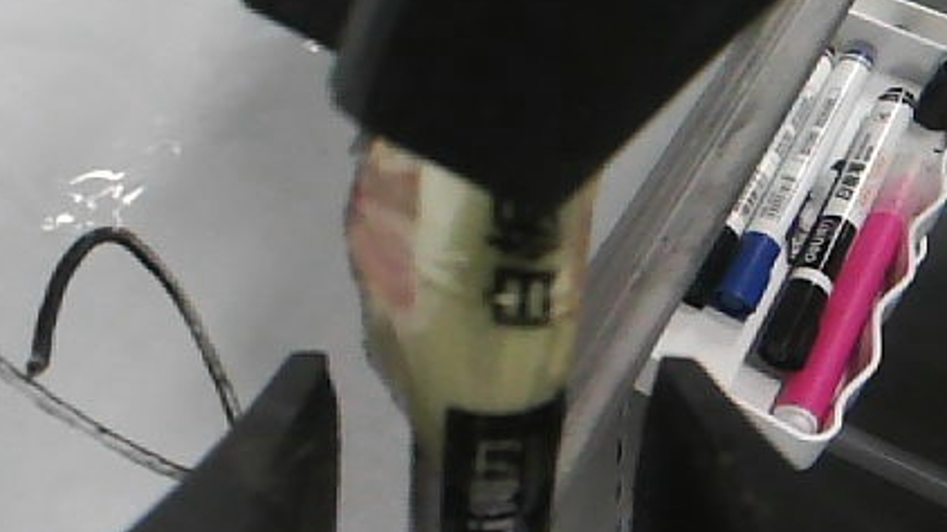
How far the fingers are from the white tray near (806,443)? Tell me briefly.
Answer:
271 mm, roughly.
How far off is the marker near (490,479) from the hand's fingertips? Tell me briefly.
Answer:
Estimated at 19 mm.
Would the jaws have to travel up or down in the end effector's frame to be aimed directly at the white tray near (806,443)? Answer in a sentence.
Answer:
Move down.
